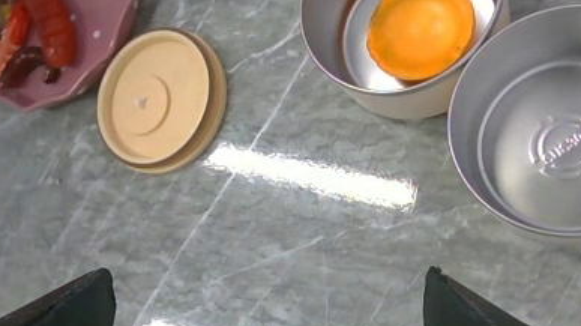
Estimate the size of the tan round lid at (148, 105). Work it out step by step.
Actual span: about 10.5 cm
Edge pixels: (123, 158), (184, 35)
Apparent span = sqrt((184 - 123)^2 + (158 - 35)^2) = 137 px
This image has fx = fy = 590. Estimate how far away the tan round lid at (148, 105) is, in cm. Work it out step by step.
Distance from the camera = focal length * actual span / apparent span = 590 * 10.5 / 137 = 45.2 cm
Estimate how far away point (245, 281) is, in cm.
41.6
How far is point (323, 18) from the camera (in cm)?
37.4
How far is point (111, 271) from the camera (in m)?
0.466
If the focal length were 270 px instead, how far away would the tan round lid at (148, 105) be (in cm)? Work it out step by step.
Distance from the camera = focal length * actual span / apparent span = 270 * 10.5 / 137 = 20.7 cm
